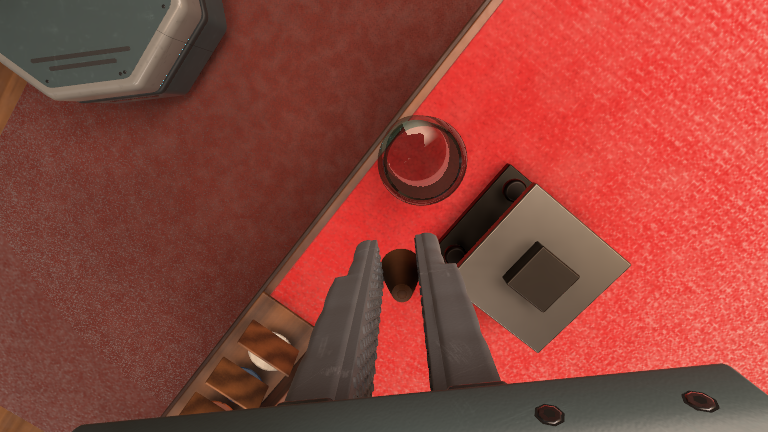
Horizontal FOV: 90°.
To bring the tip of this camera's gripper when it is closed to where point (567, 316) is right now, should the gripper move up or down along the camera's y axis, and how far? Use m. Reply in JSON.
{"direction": "down", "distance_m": 0.080}

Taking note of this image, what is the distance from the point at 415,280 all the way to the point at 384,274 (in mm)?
18

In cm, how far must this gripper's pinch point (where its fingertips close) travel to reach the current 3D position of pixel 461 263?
18.7

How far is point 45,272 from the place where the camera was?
4.412 ft

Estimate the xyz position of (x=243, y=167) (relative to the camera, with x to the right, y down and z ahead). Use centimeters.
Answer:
(-45.2, -15.6, 122.8)

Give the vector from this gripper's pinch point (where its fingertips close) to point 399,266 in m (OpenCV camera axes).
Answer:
(0.000, 0.004, -0.009)

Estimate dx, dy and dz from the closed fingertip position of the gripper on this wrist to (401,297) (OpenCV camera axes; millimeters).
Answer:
(0, 17, -21)

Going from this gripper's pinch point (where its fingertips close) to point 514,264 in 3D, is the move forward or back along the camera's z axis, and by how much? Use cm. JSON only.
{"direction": "forward", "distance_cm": 16.8}

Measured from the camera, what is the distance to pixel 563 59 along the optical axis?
419 millimetres

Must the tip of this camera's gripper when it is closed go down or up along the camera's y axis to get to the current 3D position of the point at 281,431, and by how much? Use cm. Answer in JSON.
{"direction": "down", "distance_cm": 1.7}

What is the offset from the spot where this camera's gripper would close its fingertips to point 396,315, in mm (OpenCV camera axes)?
(8, 109, 299)

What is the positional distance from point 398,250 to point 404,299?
33mm

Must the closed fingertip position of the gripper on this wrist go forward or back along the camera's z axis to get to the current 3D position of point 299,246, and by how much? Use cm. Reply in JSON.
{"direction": "forward", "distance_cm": 28.0}

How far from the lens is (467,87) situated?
42.9 cm

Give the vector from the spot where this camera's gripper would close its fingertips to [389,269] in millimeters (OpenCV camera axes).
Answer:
(-5, 6, -6)

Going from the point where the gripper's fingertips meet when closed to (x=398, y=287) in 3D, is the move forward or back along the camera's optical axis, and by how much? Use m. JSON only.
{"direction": "back", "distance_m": 0.021}

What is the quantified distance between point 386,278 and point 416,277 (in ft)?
0.051

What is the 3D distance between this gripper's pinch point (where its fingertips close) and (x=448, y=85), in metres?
0.286

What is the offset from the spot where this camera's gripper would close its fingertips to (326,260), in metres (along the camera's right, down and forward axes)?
(-0.082, 0.034, 0.281)

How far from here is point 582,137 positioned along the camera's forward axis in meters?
0.440
